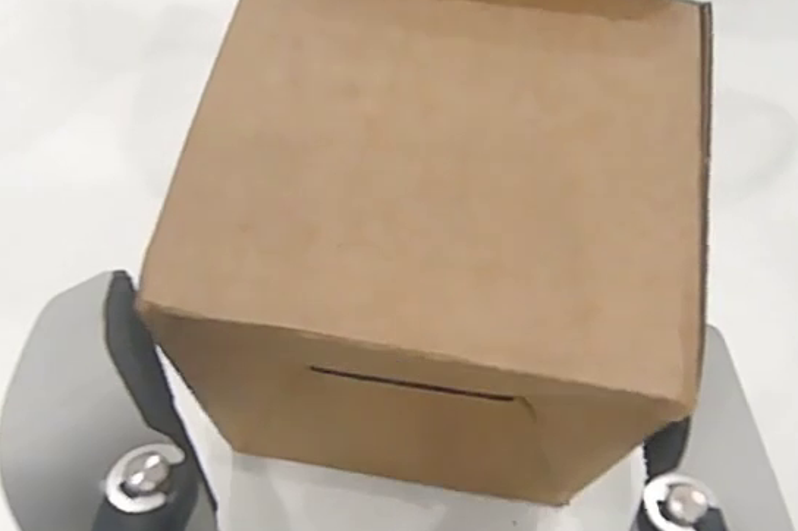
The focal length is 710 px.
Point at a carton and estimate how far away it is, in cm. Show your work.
Pixel: (437, 231)
Opposite edges: (173, 178), (706, 268)
Apparent size = √((706 − 173)² + (268 − 178)²) = 541 px
True size ≈ 8.1 cm
Distance from the camera = focal length × true size / apparent size = 710 × 8.1 / 541 = 10.6 cm
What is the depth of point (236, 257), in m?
0.095
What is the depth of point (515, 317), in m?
0.096
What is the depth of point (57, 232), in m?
0.195
